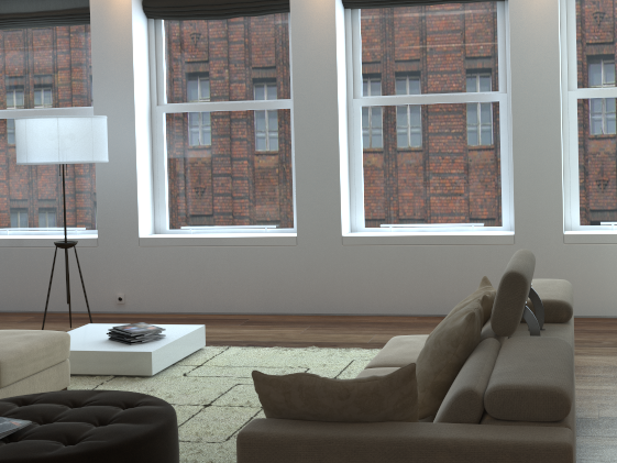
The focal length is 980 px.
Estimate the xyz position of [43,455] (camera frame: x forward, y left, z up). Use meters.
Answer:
(3.66, 0.95, -0.80)

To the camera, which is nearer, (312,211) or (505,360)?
(505,360)

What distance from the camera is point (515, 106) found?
25.5 ft

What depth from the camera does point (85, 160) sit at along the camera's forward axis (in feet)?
25.1

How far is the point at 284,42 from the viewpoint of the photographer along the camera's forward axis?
862cm

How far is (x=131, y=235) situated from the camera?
8.78 meters

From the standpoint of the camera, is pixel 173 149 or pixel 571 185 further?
pixel 173 149

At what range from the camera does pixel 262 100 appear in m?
8.72

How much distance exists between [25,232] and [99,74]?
176cm

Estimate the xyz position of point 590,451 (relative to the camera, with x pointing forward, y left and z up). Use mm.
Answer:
(4504, -1301, -1016)

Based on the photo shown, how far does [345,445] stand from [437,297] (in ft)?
17.3

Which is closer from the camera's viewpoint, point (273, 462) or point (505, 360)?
point (273, 462)

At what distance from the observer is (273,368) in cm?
638

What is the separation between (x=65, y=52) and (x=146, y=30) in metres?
0.87

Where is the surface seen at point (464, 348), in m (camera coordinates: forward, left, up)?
(3.62, -0.58, -0.43)

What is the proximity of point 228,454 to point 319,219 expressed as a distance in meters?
3.85

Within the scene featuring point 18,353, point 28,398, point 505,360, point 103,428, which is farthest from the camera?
point 18,353

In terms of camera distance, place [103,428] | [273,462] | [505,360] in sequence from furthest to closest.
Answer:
[103,428] → [505,360] → [273,462]

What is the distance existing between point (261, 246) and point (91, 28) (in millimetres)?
2467

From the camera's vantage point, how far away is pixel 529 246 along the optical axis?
25.8 feet

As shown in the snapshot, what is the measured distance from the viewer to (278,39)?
8.63 meters

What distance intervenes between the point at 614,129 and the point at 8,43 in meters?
5.63

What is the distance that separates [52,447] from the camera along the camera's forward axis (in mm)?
3753
